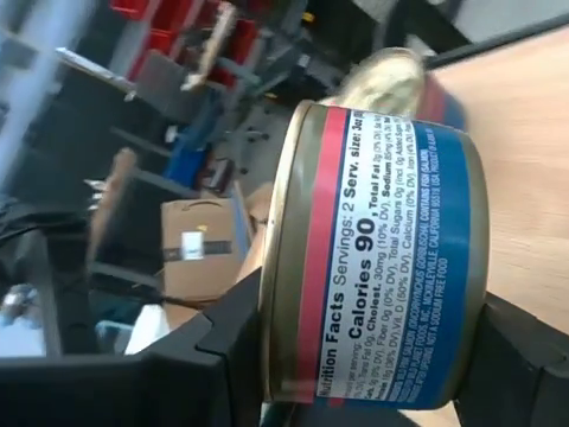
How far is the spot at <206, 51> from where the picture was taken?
Approximately 288.9 cm.
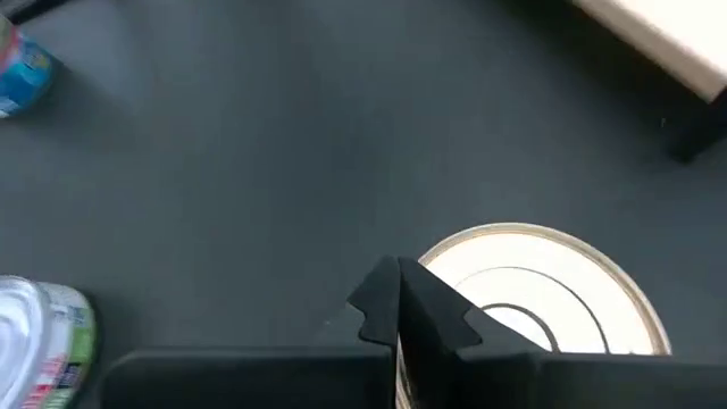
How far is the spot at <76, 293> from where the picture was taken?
Approximately 22.4 cm.
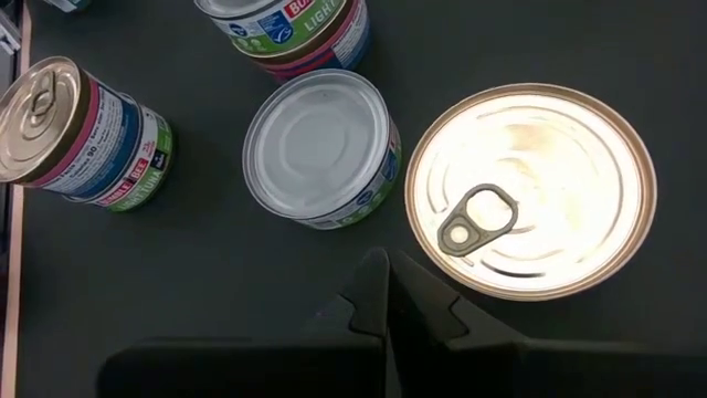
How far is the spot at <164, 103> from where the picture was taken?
Approximately 29.6 cm.
